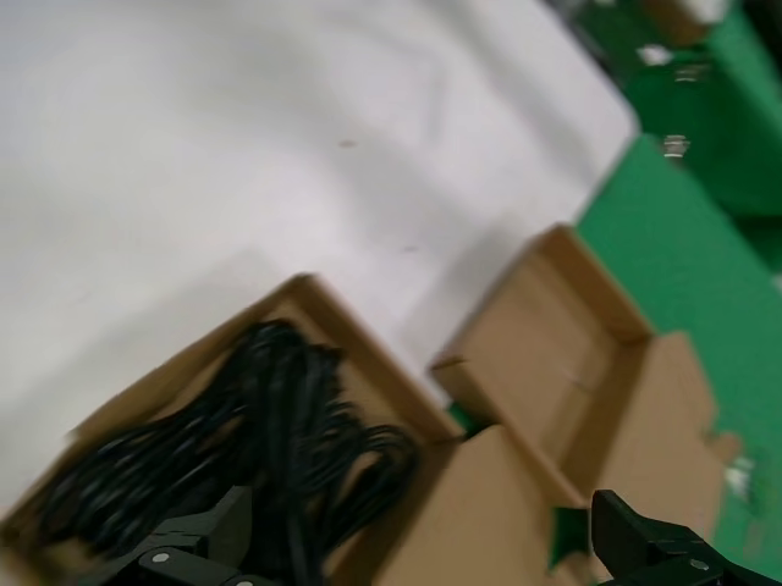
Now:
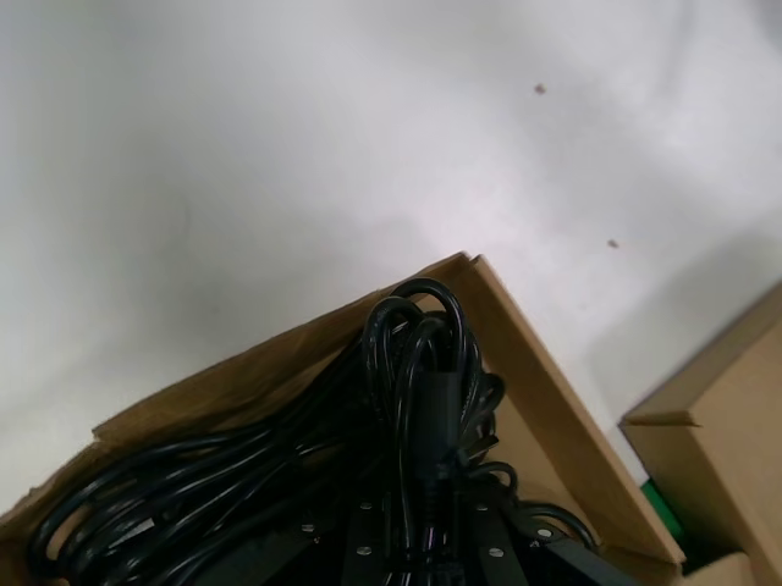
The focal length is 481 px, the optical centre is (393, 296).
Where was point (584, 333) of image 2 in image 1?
[396, 313]
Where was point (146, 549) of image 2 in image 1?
[122, 506]
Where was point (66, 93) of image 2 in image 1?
out of view
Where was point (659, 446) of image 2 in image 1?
[450, 376]
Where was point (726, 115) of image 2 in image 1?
[473, 148]
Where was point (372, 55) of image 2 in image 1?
[213, 126]
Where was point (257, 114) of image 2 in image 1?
[127, 182]
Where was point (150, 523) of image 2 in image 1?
[120, 490]
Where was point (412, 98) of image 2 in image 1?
[250, 157]
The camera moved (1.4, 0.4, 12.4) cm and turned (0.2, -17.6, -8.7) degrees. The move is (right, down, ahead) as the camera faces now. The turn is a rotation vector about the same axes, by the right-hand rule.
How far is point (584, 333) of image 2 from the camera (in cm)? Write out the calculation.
Same point in image 1: (396, 313)
Lens distortion: small
Corrected for the turn = (396, 313) rotated by (-0.2, 17.6, 8.7) degrees = (545, 328)
Disparity in x = 545 − 584 = -39 px
Pixels from centre = 545 − 393 = 152 px
Depth = (focal length × move right − pixels from centre × move ahead) ÷ disparity = (481 × 1.4 − 152 × 12.4) ÷ (-39) = (673.4 − 1884.8) ÷ (-39) = -1211.4 ÷ (-39) = 31.1 cm
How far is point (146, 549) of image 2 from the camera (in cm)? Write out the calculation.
Same point in image 1: (122, 506)
Lens distortion: small
Corrected for the turn = (122, 506) rotated by (-0.2, 17.6, 8.7) degrees = (268, 455)
Disparity in x = 268 − 146 = 122 px
Pixels from centre = 268 − 393 = -125 px
Depth = (focal length × move right − pixels from centre × move ahead) ÷ disparity = (481 × 1.4 − (-125) × 12.4) ÷ 122 = (673.4 − (-1550)) ÷ 122 = 2223.4 ÷ 122 = 18.2 cm
